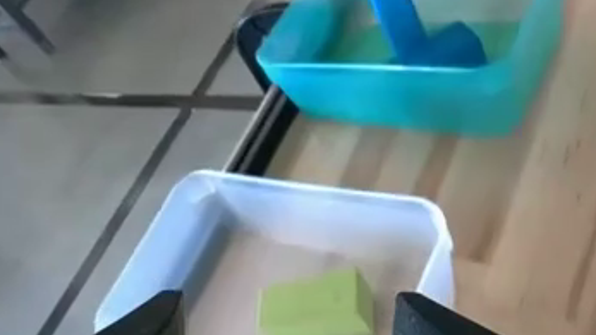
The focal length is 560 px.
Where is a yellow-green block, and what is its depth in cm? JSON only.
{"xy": [315, 308], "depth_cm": 31.4}
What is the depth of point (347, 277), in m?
0.31
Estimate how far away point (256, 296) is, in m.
0.37
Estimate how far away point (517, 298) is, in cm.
29.1
